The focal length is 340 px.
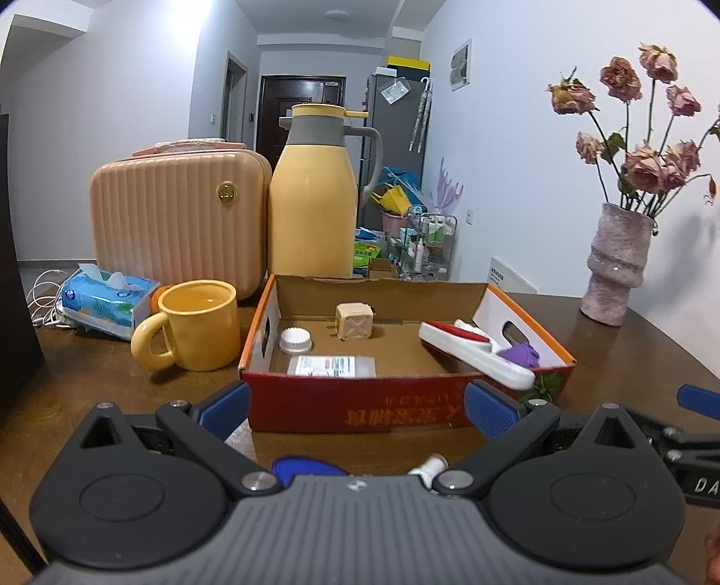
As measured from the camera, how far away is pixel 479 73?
5.150 feet

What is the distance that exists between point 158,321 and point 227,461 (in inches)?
12.05

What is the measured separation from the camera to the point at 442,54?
2.19m

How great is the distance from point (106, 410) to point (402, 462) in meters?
0.24

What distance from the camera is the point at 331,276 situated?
507mm

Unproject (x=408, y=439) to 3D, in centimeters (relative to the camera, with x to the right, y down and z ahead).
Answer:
(4.6, 12.8, 29.1)

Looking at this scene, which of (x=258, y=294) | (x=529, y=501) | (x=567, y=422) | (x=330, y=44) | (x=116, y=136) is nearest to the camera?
(x=529, y=501)

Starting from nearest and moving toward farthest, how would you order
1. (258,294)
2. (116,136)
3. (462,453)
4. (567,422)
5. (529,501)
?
1. (529,501)
2. (567,422)
3. (462,453)
4. (258,294)
5. (116,136)

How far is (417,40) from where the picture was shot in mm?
2776

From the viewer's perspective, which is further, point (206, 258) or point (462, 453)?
point (206, 258)

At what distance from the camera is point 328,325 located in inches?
18.63

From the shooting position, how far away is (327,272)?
19.77 inches

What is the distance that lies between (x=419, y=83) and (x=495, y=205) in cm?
177.8

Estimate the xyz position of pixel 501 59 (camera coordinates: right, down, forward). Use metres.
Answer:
(0.740, -1.256, 1.301)

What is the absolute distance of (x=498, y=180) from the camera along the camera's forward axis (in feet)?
4.91

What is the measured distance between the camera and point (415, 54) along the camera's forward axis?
289.4cm

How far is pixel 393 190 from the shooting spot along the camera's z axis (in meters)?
2.59

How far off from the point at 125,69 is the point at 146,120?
1.980 feet

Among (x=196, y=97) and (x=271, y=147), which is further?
(x=271, y=147)

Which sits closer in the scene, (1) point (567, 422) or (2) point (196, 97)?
(1) point (567, 422)

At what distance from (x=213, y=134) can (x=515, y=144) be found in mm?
2677

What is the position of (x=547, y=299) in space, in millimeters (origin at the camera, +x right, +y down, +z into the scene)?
(412, -2, 652)

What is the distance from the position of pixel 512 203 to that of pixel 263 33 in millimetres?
4103
